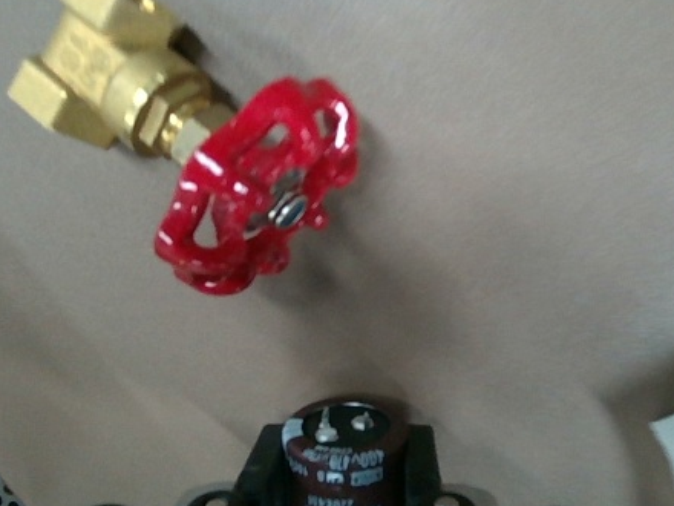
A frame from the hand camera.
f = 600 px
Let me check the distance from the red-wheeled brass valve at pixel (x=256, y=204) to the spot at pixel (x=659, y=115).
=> Somewhere around 0.098 m.
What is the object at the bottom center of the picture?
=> An electrolytic capacitor
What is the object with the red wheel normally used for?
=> Controlling flow through a pipe
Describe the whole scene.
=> A brass valve with a glossy red handwheel lies on a plain grayish-beige surface in the upper left. At the bottom center, a dark maroon capacitor with pale printing sits by black gripper parts. A small piece of something white shows at the right edge.
